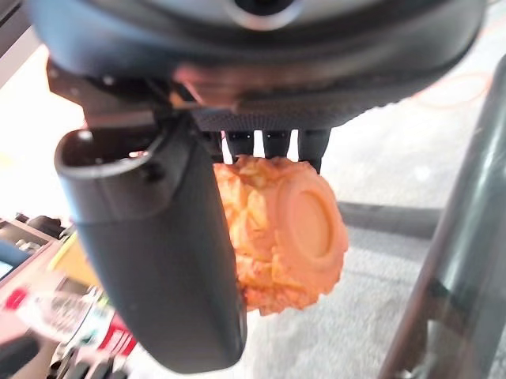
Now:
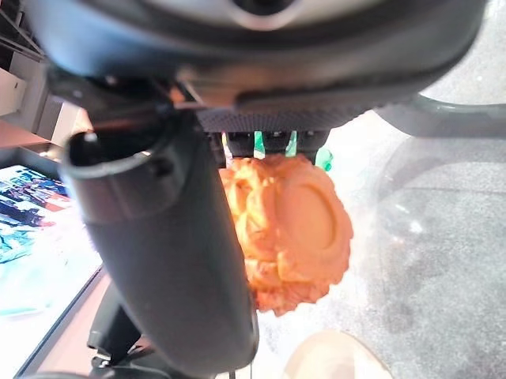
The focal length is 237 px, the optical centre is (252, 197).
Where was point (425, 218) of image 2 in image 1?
hidden
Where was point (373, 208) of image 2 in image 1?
hidden
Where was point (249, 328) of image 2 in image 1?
on the gripper
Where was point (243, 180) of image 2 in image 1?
moved
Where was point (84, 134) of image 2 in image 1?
on the gripper
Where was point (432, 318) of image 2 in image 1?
out of view
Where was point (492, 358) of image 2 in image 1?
out of view
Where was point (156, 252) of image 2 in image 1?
on the gripper
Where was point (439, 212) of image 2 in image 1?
hidden
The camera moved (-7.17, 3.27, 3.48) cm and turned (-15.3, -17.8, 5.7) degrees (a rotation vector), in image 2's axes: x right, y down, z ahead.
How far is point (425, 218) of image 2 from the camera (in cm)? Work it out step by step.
In image 1: hidden, so can't triangulate
Depth by eye ≈ 54.1 cm
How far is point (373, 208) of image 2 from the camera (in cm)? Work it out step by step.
In image 1: hidden, so can't triangulate
Depth by eye ≈ 68.1 cm
